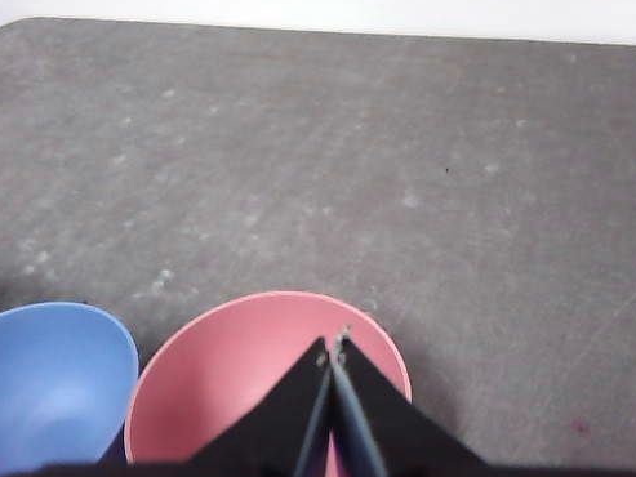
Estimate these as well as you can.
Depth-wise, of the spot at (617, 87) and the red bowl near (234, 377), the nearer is the red bowl near (234, 377).
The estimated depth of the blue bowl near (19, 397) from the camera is 0.392 m.
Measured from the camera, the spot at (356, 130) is 0.613 m away.
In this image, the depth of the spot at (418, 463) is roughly 0.079 m.
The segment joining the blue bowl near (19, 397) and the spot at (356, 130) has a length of 0.392 m.
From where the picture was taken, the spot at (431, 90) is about 0.654 m away.
